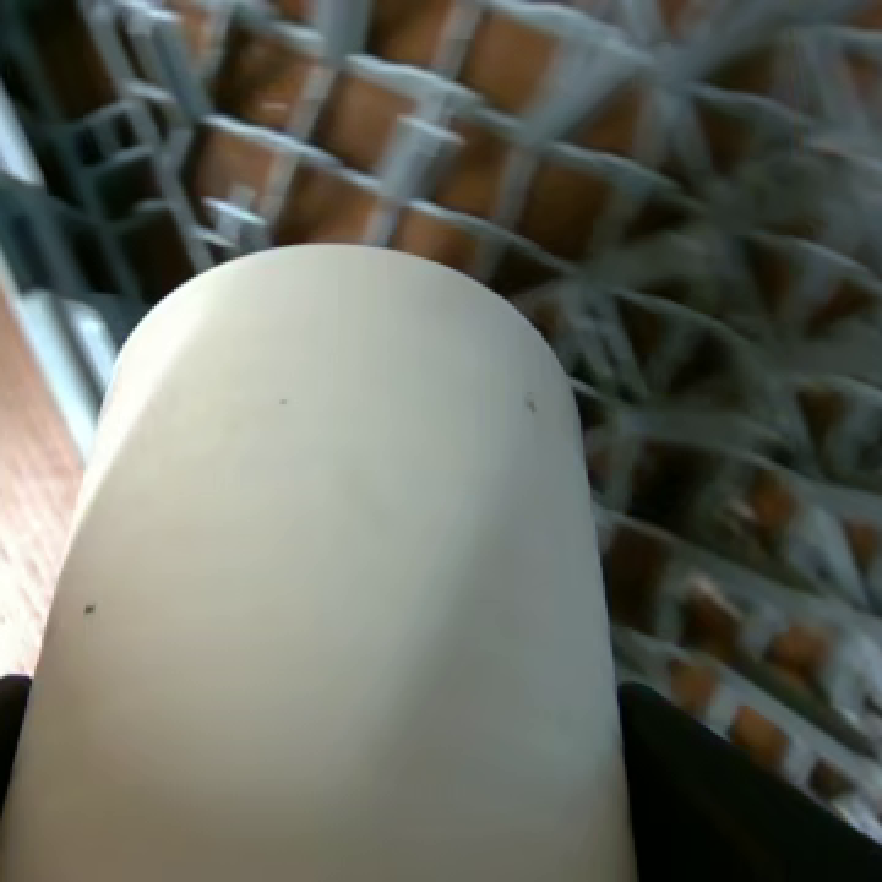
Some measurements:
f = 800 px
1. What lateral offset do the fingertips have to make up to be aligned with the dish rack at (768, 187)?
Probably 0.158 metres to the right.
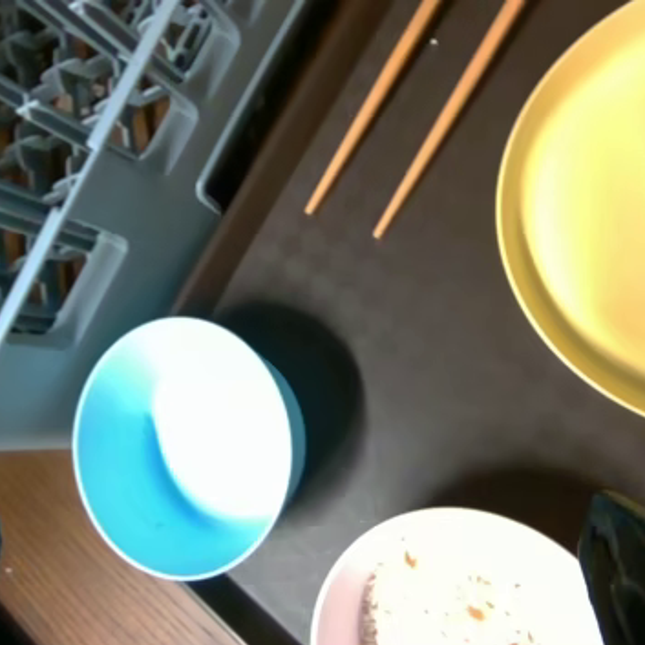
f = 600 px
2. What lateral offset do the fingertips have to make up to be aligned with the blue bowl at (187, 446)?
Probably 0.052 metres to the left.
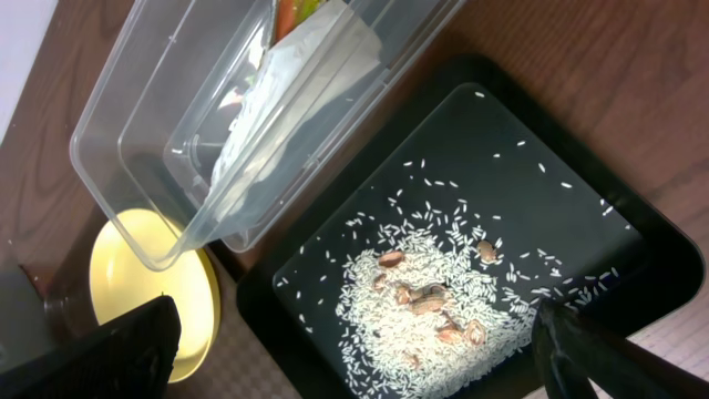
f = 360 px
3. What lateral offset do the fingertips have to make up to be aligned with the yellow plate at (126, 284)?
Probably 0.260 metres to the left.
